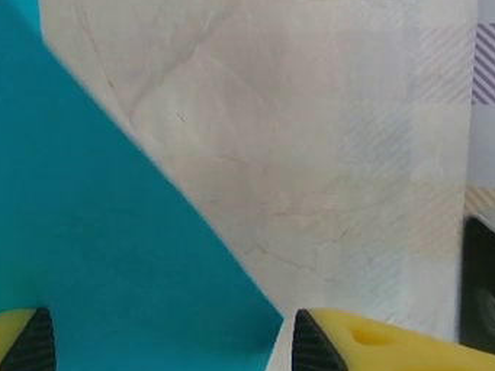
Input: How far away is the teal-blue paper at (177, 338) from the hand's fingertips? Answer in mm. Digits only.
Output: 13
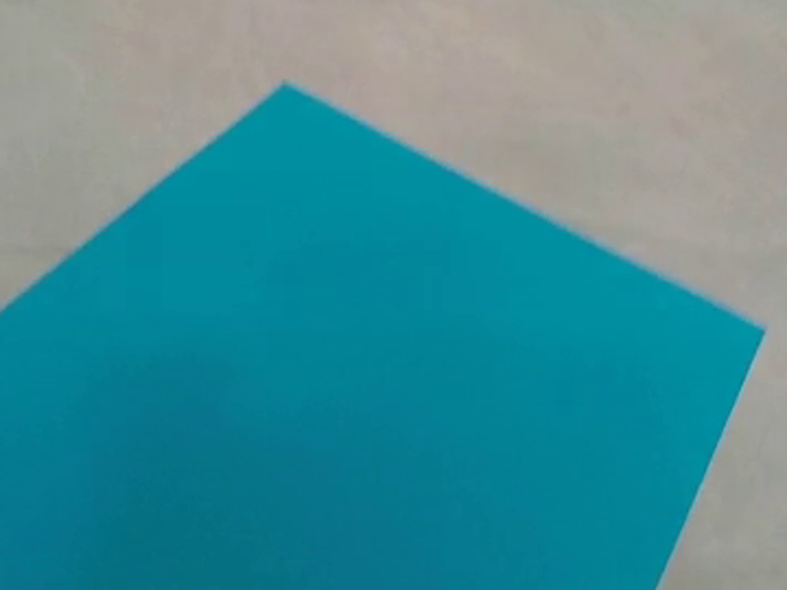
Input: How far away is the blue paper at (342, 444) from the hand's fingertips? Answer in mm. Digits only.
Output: 146
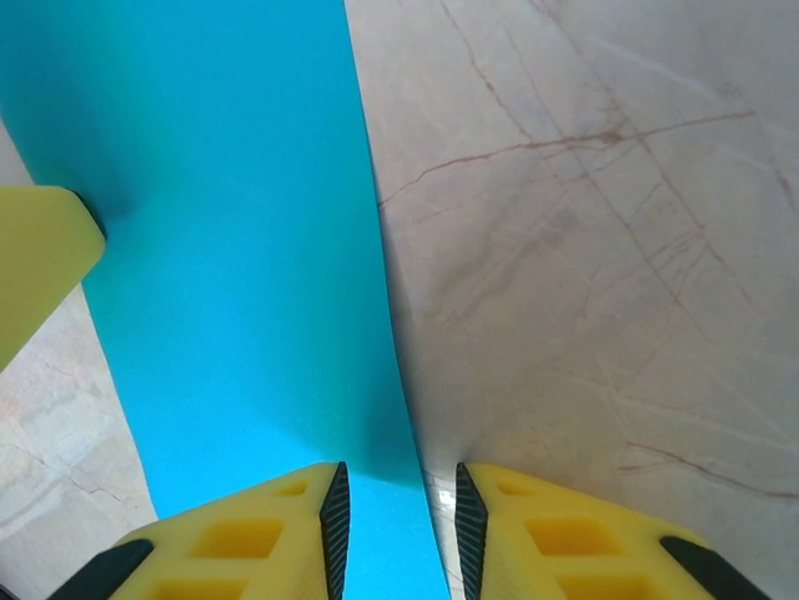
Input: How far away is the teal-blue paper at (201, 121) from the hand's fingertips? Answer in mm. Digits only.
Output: 78
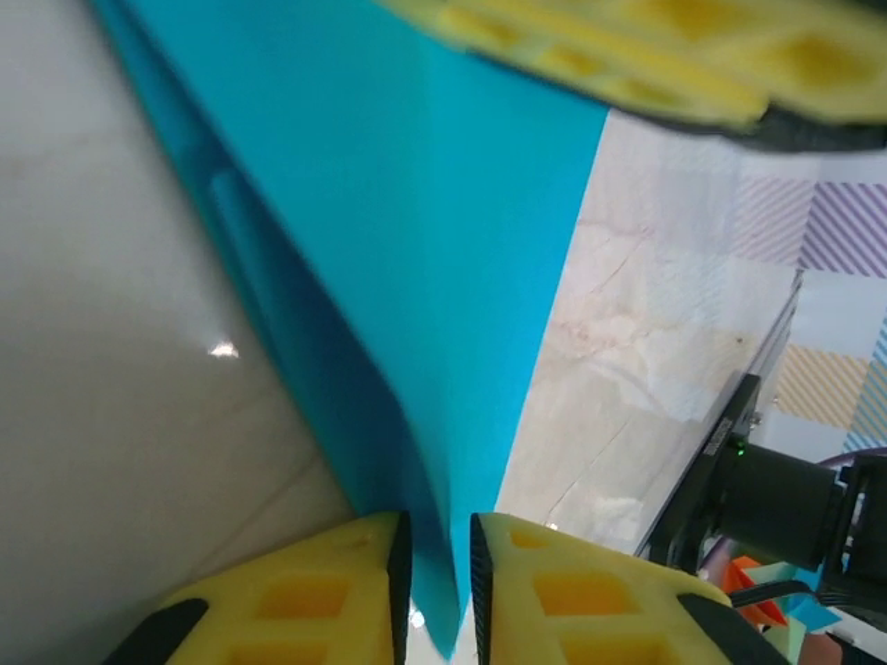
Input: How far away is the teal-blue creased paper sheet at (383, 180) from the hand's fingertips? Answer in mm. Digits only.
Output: 60
